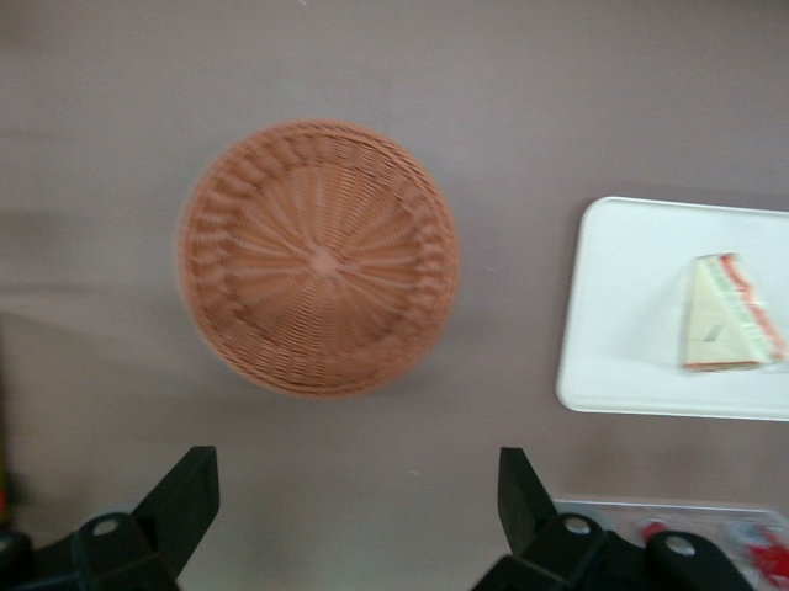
Q1. In the left-right direction, how far is the basket at x=318, y=257 from the fingers (inches)?
A1. Left: 3.0 inches.

Q2. How far does the hand need to go straight ahead to be even with the basket at x=318, y=257 (inches)?
A2. About 15.4 inches.

Q3. Looking through the gripper camera, what's the vertical distance between the gripper's aim line and the basket at x=318, y=257 (inches)?
A3. Up: 1.5 inches.

